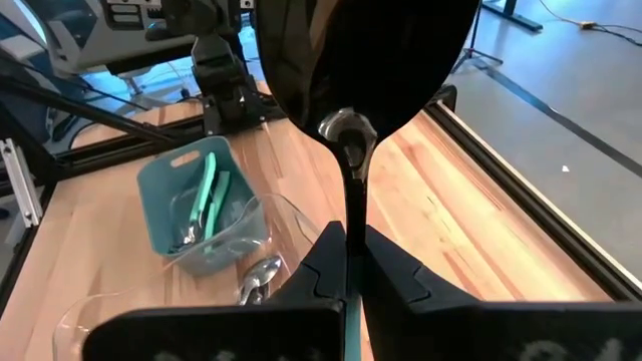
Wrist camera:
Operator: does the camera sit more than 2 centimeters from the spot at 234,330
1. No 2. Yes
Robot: 2.
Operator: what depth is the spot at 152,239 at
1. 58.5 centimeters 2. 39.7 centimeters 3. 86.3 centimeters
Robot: 2.
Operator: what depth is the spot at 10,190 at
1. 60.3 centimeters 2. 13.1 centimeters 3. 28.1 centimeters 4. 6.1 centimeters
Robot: 1.
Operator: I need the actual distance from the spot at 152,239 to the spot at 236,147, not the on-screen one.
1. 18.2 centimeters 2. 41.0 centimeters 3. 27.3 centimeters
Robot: 3.
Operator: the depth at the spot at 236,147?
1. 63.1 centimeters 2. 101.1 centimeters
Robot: 1.
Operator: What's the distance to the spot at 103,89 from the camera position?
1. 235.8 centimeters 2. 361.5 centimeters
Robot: 1.
